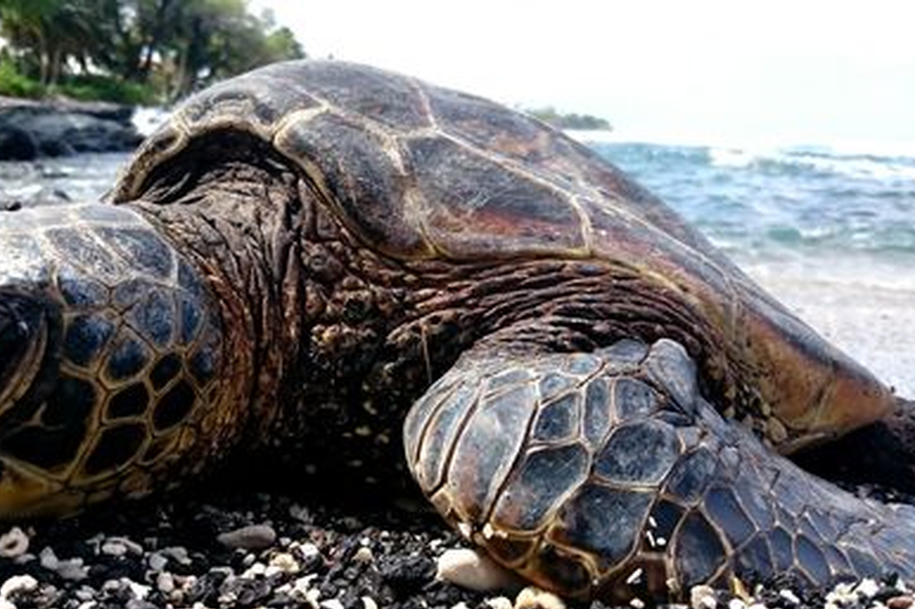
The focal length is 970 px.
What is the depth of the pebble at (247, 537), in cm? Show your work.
Endpoints: (218, 542), (276, 532)
Physical size ≈ 2.1 cm
Size in the image = √((276 - 218)² + (542 - 532)²) = 59 px
Depth = focal length × physical size / size in the image = 970 × 2.1 / 59 = 34.5 cm
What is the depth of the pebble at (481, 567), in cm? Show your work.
Endpoints: (437, 559), (516, 584)
Physical size ≈ 2.7 cm
Size in the image = √((516 - 437)² + (584 - 559)²) = 83 px
Depth = focal length × physical size / size in the image = 970 × 2.7 / 83 = 31.6 cm
